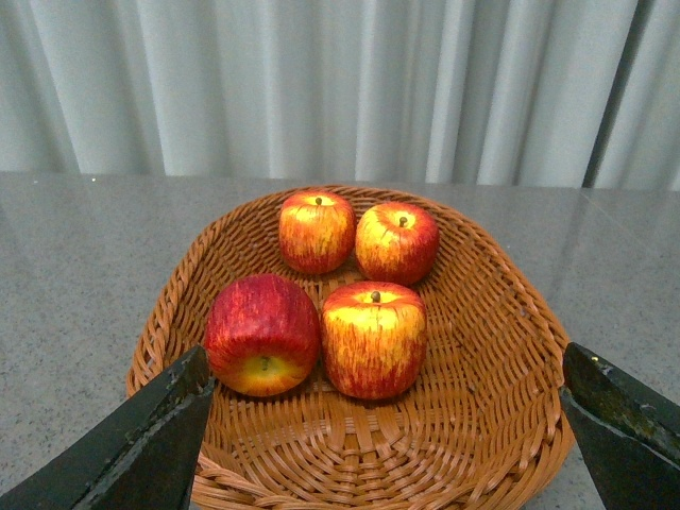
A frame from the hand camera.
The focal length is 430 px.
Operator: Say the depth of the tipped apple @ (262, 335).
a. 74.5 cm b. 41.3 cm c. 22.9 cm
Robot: c
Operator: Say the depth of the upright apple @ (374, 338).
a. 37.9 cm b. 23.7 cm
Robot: b
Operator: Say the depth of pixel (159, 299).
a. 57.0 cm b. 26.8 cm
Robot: b
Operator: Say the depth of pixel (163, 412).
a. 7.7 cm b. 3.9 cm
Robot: a
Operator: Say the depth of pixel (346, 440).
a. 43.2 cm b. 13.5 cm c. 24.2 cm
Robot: c
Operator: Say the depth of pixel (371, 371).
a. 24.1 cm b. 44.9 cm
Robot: a
